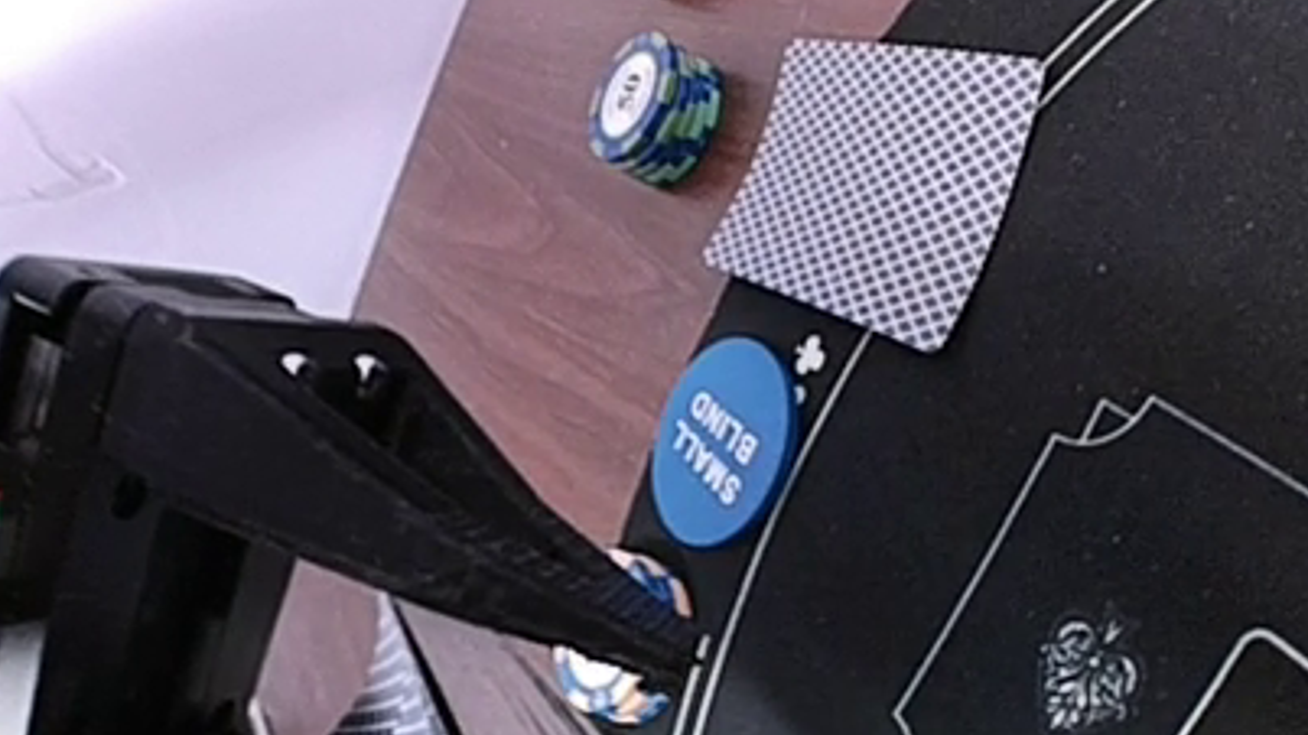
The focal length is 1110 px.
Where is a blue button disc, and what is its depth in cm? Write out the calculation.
Position in the image: (727, 430)
Edge pixels: (699, 549), (751, 340)
Size in pixels = sqrt((751 - 699)**2 + (549 - 340)**2) = 215 px
Actual size ~ 4.9 cm
Distance from the camera = focal length * actual size / size in pixels = 1110 * 4.9 / 215 = 25.3 cm
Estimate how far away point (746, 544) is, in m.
0.238
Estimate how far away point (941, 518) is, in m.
0.191
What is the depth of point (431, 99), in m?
0.497
